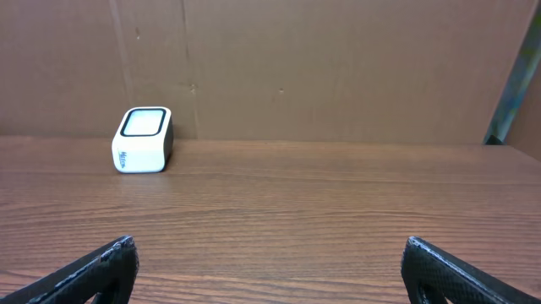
> Tell me how far into the scene the point at <286, 100> sits, measured from the camera.
around 60 cm
> Tell me how far into the scene the point at <477, 125> sits, measured from the camera.
around 61 cm
> Tell me how far into the scene the back wall near <339, 68> sits, measured from the camera.
around 57 cm
> Tell me how far into the scene the point at <509, 180> sits, measured from the camera.
around 49 cm
> Tell me how far into the scene the point at <146, 279> sits, measured from the camera.
around 30 cm
> Tell me how far into the scene the point at <266, 233> sits, measured from the camera.
around 36 cm
> From the camera, how far is the point at <335, 73>?
around 57 cm
> How far does the point at <249, 143> lie from the point of view of this shot?
around 62 cm
